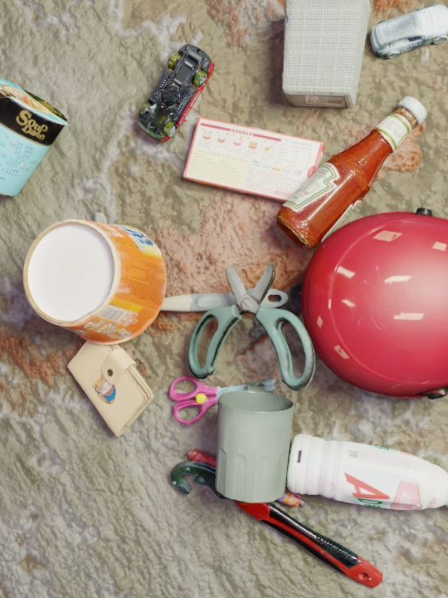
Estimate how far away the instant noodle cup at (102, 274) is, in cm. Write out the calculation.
Endpoints: (23, 281), (166, 281)
Actual span: about 16.7 cm
Apparent span = 166 - 23 = 143 px
Focal length: about 760 px
Distance from the camera = focal length * actual span / apparent span = 760 * 16.7 / 143 = 88.8 cm
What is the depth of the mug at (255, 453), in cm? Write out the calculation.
Endpoints: (254, 391), (254, 503)
Actual span: about 12.6 cm
Apparent span = 503 - 391 = 112 px
Distance from the camera = focal length * actual span / apparent span = 760 * 12.6 / 112 = 85.5 cm
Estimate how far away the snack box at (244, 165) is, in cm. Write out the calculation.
Endpoints: (189, 146), (312, 173)
Actual span: about 15.2 cm
Apparent span = sqrt((312 - 189)^2 + (173 - 146)^2) = 126 px
Distance from the camera = focal length * actual span / apparent span = 760 * 15.2 / 126 = 91.7 cm
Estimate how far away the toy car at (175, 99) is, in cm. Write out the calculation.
Endpoints: (200, 48), (149, 136)
Actual span: about 12.5 cm
Apparent span = sqrt((200 - 149)^2 + (136 - 48)^2) = 102 px
Distance from the camera = focal length * actual span / apparent span = 760 * 12.5 / 102 = 93.1 cm
